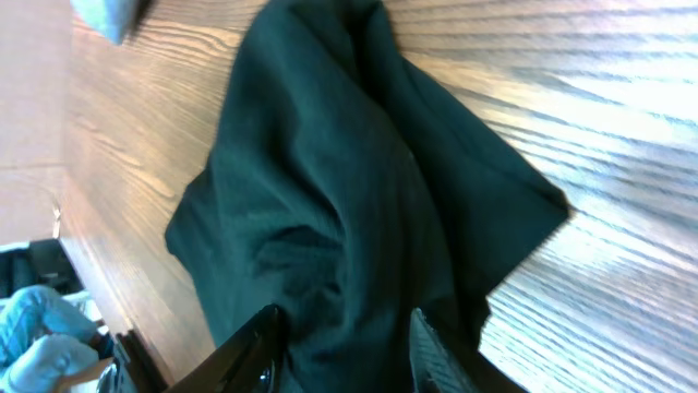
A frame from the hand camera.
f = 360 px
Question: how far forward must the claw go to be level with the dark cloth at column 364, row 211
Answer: 5 cm ahead.

